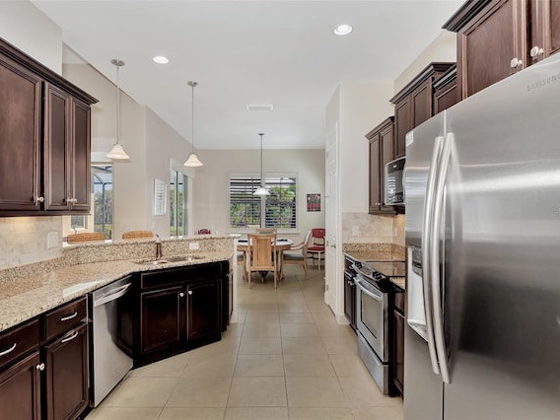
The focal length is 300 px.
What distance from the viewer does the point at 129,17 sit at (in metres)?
2.47

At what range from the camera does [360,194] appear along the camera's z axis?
3.83m

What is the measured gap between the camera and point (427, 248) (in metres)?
1.14

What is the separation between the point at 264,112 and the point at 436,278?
4474 mm

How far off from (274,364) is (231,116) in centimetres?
406

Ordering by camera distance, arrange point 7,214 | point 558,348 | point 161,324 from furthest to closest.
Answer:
1. point 161,324
2. point 7,214
3. point 558,348

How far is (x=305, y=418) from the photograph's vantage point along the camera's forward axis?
2.07 meters

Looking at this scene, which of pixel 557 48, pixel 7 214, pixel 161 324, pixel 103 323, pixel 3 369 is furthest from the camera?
pixel 161 324

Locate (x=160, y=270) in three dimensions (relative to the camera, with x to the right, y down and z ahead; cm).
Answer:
(-111, 56, 273)

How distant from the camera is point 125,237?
385cm

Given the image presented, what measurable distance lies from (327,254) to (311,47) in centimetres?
279

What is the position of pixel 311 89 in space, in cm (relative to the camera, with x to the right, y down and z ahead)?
(41, -163, 403)

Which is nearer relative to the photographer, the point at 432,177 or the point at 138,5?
the point at 432,177

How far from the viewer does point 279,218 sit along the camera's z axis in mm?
8290

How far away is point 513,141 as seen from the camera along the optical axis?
88 cm

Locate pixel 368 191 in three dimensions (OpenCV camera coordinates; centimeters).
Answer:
(111, -23, 380)

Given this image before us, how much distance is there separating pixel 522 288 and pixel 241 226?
757 cm

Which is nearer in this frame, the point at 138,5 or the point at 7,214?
the point at 7,214

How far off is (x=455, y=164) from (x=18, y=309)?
2.16 meters

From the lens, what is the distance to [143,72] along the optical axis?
349 cm

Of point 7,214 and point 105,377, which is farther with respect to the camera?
point 105,377

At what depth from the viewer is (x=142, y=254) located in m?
3.22

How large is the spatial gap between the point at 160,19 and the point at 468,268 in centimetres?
286
